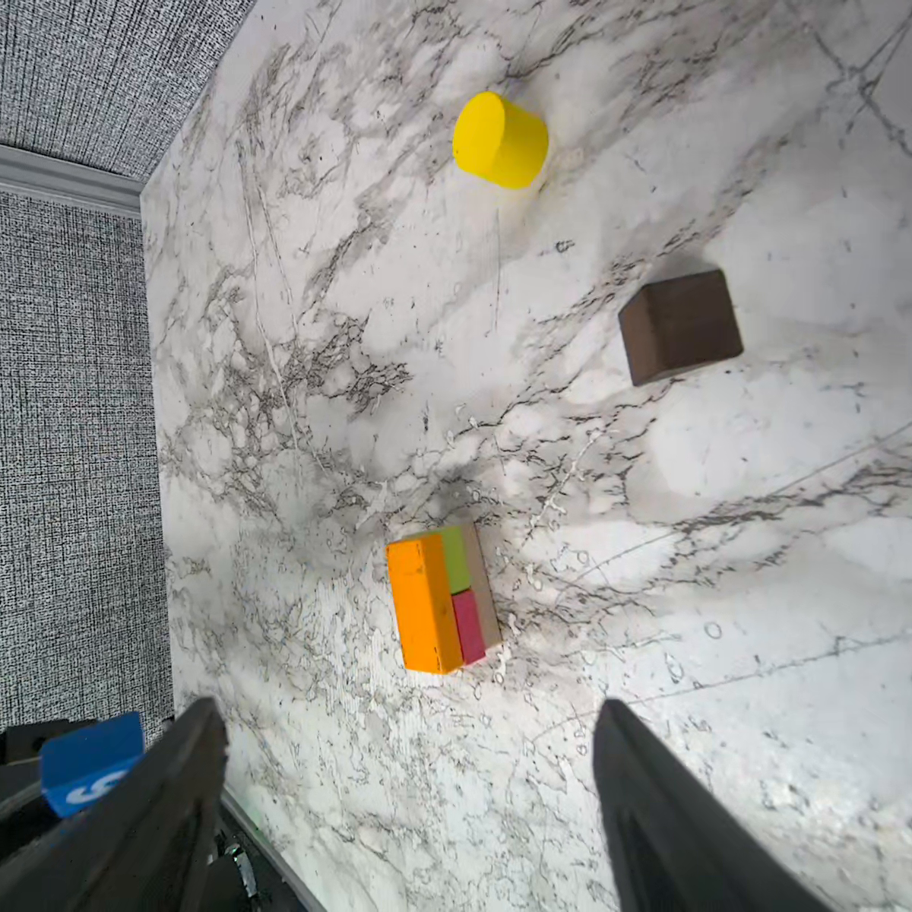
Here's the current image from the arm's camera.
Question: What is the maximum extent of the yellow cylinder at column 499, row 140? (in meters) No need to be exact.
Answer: 0.04 meters

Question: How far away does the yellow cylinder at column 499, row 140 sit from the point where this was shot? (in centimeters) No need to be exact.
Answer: 21 centimeters

